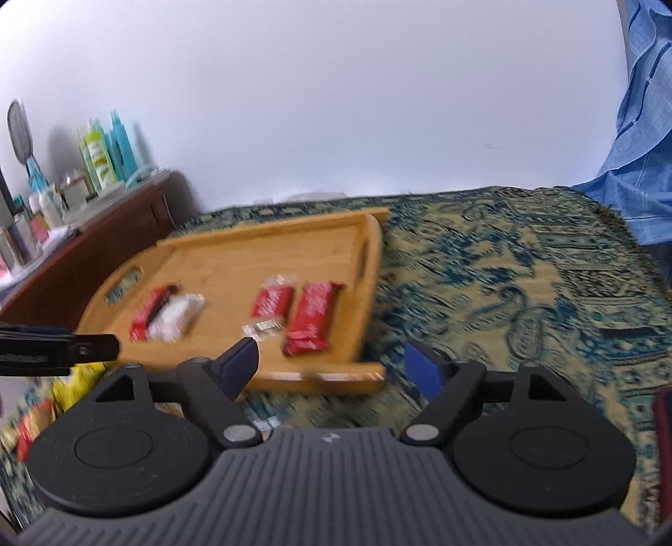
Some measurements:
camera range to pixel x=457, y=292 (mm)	268
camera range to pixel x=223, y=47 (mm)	489
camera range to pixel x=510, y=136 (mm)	469
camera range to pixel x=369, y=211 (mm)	391
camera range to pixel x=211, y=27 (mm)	464
